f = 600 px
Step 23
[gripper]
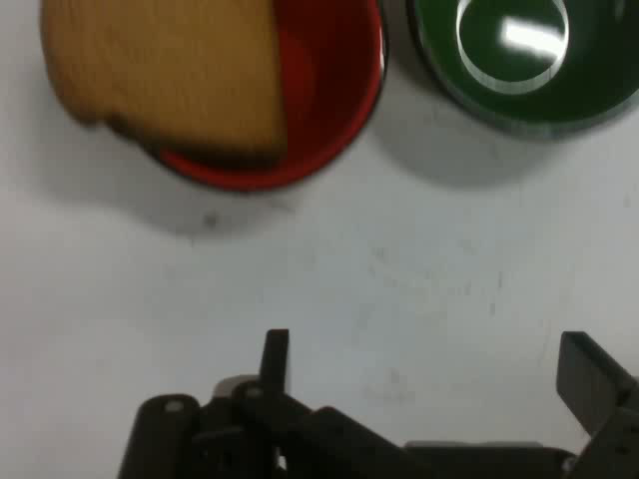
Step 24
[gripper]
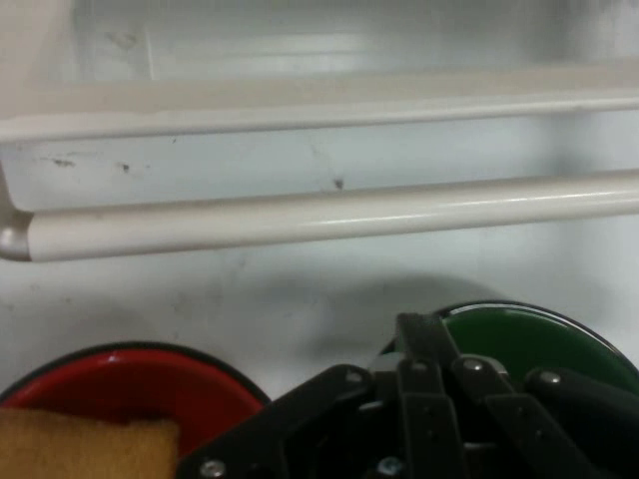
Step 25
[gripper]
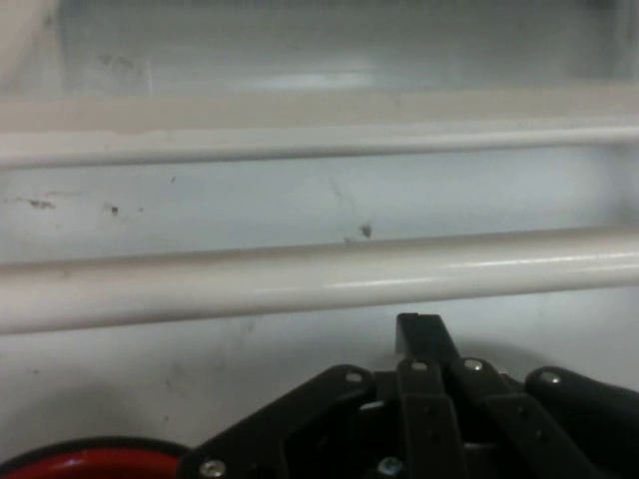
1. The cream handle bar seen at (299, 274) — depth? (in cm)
18.0cm
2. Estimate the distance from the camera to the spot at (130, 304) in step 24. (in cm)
35.2cm
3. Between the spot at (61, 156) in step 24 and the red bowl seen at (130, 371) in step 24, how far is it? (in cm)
14.3cm
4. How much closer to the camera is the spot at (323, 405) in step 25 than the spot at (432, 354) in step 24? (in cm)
2.4cm
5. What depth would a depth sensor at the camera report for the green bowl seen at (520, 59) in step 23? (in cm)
34.7cm
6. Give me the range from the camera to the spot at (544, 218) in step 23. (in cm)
36.9cm
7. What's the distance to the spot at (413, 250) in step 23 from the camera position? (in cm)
36.5cm
